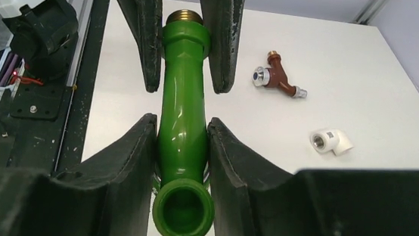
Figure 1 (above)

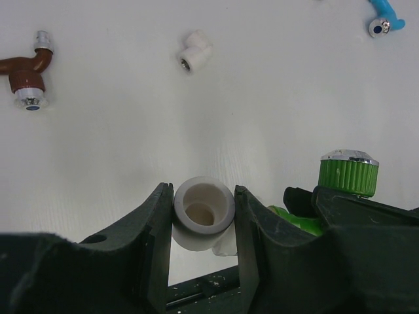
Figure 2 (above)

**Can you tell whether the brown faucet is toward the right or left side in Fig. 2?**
Left.

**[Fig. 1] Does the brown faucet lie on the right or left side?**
Right.

